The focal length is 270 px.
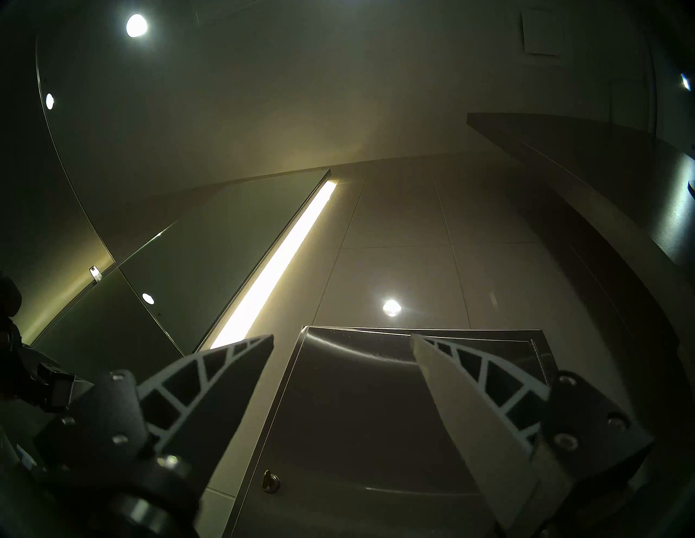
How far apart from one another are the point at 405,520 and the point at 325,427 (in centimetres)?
14.8

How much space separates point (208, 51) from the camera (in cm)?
116.3

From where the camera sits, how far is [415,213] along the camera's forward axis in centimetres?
84.5

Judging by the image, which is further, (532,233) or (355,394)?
(532,233)

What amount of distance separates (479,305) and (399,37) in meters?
1.24

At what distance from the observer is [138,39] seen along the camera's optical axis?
1.12 m

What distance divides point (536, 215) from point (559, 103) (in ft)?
2.89

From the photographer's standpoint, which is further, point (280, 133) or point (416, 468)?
point (280, 133)

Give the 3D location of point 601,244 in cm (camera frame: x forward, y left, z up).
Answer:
(56.2, -65.9, 5.7)

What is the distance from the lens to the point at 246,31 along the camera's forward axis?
109.1 cm

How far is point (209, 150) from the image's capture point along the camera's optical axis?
4.930 ft

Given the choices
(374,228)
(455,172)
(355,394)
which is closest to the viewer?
(355,394)

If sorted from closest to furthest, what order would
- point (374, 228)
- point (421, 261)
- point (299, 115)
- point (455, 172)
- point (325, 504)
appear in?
point (325, 504)
point (421, 261)
point (374, 228)
point (455, 172)
point (299, 115)

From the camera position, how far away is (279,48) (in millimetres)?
1131

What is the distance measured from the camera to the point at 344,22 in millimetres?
1031

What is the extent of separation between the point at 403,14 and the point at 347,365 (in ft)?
4.64

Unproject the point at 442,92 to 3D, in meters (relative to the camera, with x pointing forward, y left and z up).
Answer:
(1.151, -0.473, 0.831)

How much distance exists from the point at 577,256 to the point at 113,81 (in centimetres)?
242.4

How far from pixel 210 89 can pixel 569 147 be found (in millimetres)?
1615

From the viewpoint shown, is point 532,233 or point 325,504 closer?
point 325,504

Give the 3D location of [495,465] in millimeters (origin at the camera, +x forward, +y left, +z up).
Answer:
(63, -43, -56)

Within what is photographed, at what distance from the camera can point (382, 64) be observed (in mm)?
1122

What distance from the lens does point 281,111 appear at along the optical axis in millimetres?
1321
